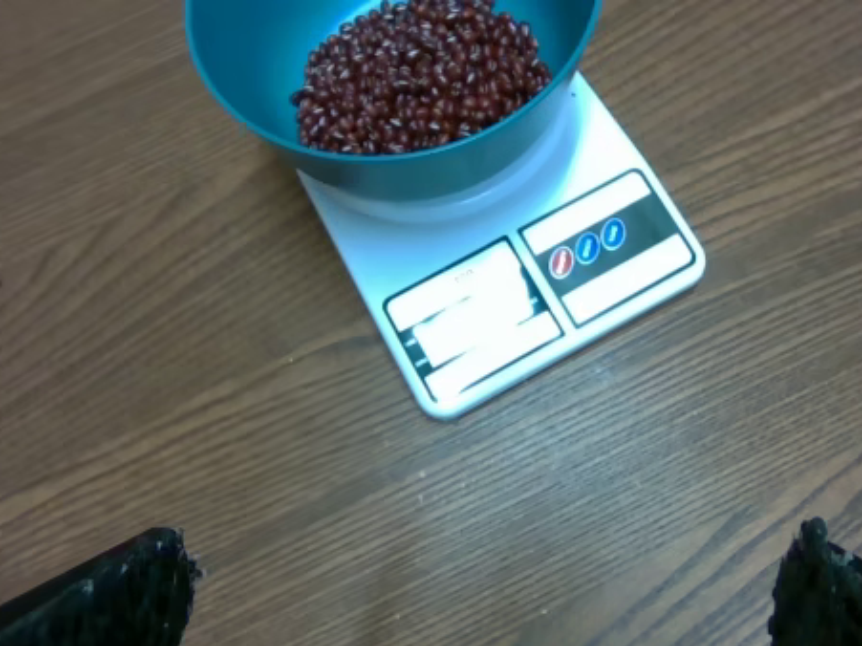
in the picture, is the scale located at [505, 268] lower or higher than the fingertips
higher
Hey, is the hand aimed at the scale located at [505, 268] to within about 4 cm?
yes
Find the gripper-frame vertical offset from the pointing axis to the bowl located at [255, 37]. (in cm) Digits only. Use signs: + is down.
-7.5
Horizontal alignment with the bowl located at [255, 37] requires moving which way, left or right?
left
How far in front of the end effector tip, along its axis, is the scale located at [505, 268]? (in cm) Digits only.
20.8
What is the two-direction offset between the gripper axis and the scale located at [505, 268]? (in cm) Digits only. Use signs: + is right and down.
0.6, 2.4
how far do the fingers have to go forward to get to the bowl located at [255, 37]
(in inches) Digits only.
9.6
